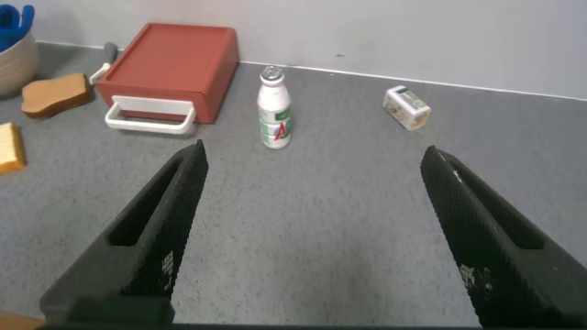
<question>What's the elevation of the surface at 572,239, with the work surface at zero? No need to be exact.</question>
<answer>It's 0 inches up.</answer>
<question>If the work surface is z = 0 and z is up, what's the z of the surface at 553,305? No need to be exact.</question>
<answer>Its height is 13 inches.</answer>
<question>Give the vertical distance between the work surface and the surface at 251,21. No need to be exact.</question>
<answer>Its height is 4 inches.</answer>
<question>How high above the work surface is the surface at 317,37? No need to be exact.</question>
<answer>Its height is 3 inches.</answer>
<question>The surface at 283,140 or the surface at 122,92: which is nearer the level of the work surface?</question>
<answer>It's the surface at 283,140.</answer>
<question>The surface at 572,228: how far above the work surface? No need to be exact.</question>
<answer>It's 0 inches up.</answer>
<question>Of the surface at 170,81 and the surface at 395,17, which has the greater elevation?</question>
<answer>It's the surface at 395,17.</answer>
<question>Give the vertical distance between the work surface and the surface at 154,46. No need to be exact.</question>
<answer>It's 3 inches up.</answer>
